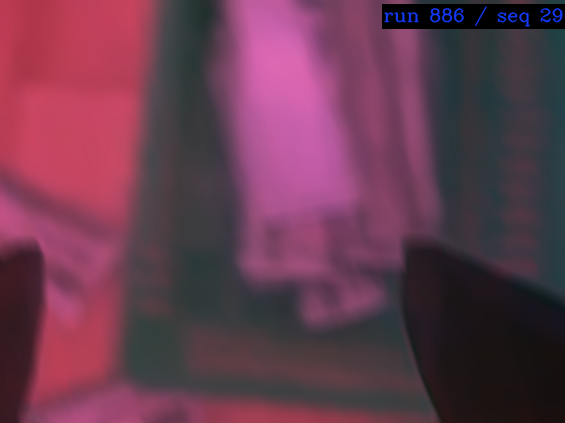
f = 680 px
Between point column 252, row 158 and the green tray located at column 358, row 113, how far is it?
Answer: 0.039 metres
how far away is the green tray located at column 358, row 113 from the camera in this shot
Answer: 0.223 metres
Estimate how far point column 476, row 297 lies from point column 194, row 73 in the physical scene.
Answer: 0.155 metres
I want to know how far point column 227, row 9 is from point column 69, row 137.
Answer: 0.069 metres
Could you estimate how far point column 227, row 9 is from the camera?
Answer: 0.224 metres
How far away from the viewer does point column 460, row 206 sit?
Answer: 0.232 metres
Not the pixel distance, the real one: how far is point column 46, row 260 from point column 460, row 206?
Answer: 0.136 metres
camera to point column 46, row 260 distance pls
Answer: 0.214 metres
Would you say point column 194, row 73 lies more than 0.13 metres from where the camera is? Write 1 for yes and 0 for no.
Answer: 1
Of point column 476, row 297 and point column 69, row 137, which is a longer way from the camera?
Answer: point column 69, row 137
